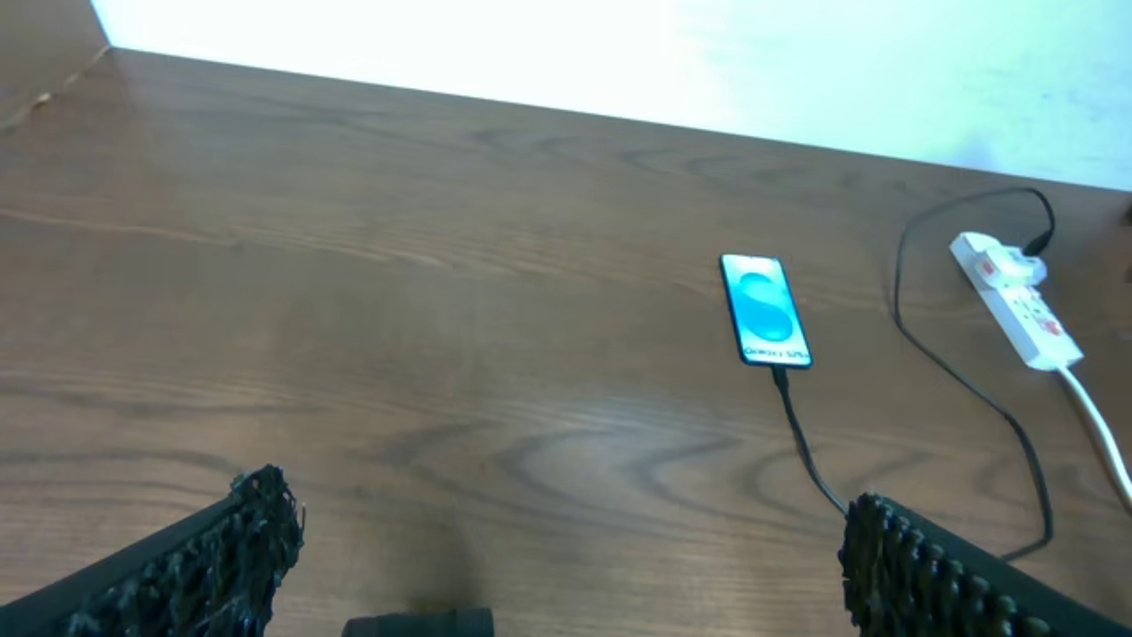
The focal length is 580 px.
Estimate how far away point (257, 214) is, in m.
0.61
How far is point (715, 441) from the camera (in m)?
0.52
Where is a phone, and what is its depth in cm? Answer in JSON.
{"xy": [761, 299], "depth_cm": 63.2}
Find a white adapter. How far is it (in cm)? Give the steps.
Pixel: (1003, 273)
Edges: (981, 234), (1069, 365)
Apparent size = sqrt((1069 - 981)^2 + (365 - 234)^2) = 158 px
Physical size: about 17.9 cm
Distance = focal length * physical size / apparent size = 580 * 17.9 / 158 = 65.7 cm
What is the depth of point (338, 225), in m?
0.62
